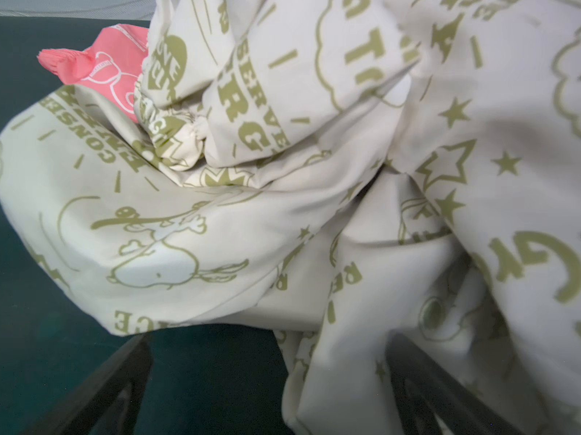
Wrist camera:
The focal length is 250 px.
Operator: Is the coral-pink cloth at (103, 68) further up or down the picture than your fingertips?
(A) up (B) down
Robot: (A) up
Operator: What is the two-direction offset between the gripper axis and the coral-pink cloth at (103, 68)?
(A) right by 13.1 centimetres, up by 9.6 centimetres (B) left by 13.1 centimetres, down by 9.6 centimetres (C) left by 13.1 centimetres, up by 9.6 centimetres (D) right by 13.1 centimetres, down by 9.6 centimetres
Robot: (C) left by 13.1 centimetres, up by 9.6 centimetres
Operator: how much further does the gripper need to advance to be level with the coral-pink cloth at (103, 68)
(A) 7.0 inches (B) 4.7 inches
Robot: (A) 7.0 inches
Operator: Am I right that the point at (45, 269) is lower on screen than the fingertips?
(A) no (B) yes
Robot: (A) no
